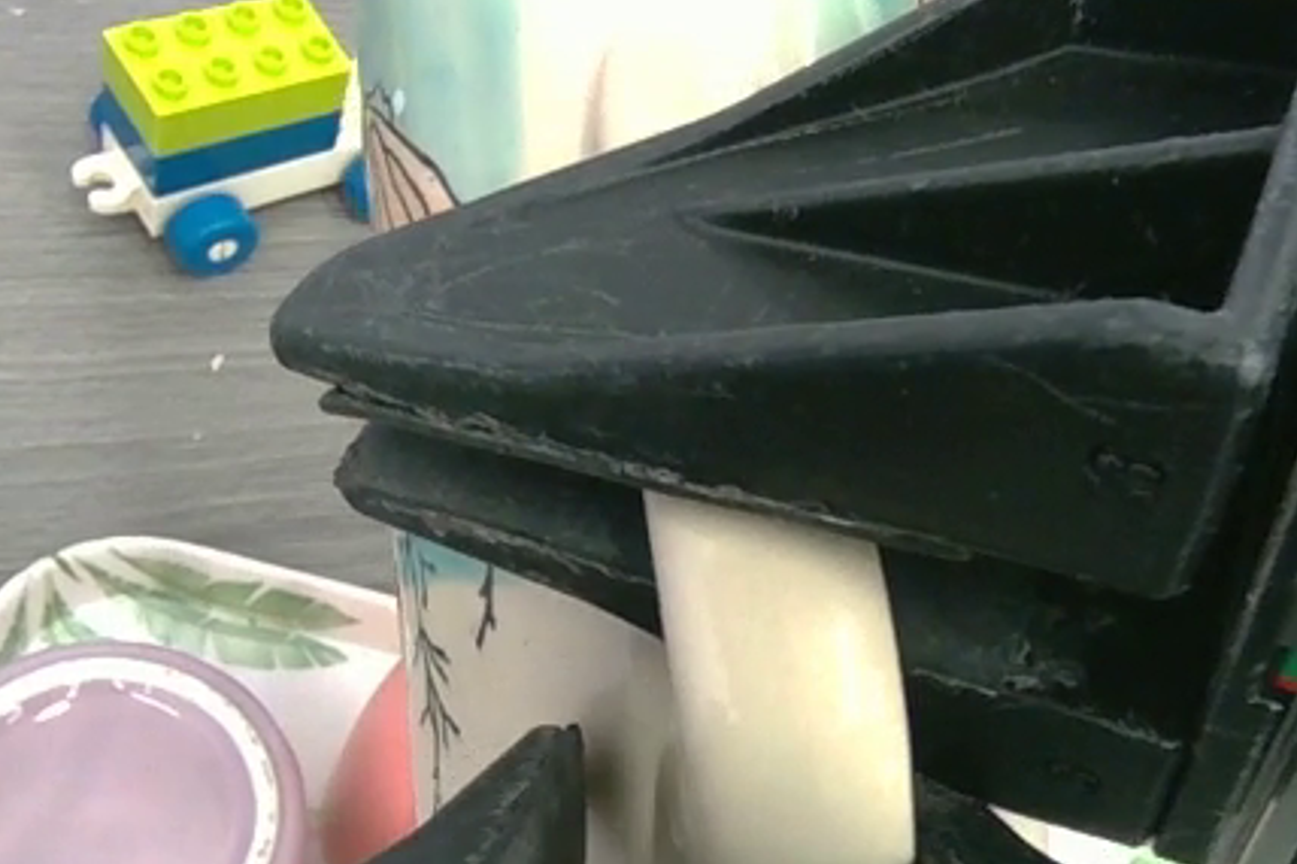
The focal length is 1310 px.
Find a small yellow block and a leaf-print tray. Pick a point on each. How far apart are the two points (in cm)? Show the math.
Small yellow block: at (231, 71), depth ≈ 38.6 cm
Leaf-print tray: at (286, 626), depth ≈ 39.1 cm
Gap in the image plane ≈ 16.5 cm
Depth gap = 39.1 − 38.6 = 0.5 cm
Straight-line distance = √(gap in the image plane² + depth gap²) = √(16.5² + 0.5²) = 16.5 cm
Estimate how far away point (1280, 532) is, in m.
0.08
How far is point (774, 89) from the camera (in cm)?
11.3
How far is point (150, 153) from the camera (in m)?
0.39
